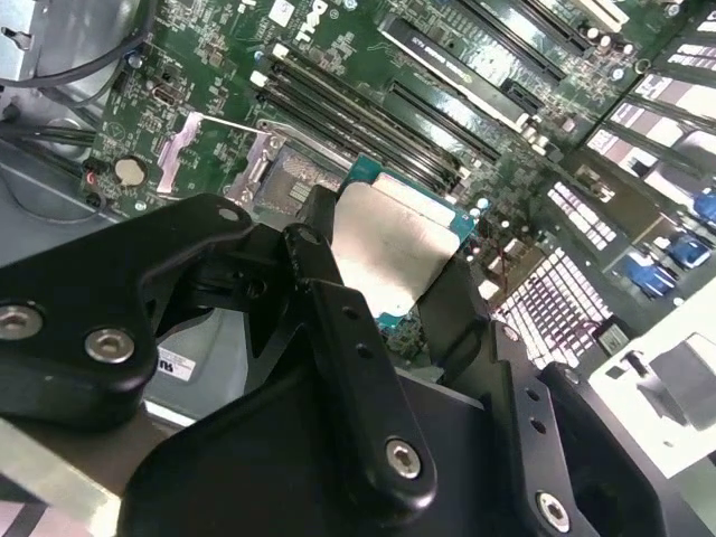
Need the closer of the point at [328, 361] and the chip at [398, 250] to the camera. point at [328, 361]
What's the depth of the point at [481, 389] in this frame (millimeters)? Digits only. 102
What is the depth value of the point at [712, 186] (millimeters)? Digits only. 207
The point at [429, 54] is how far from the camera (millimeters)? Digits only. 215
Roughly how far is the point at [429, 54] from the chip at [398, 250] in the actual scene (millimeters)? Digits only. 122
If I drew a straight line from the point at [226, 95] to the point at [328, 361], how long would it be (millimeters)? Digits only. 265
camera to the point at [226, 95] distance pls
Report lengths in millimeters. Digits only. 292
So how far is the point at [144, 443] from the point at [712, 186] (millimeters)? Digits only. 254
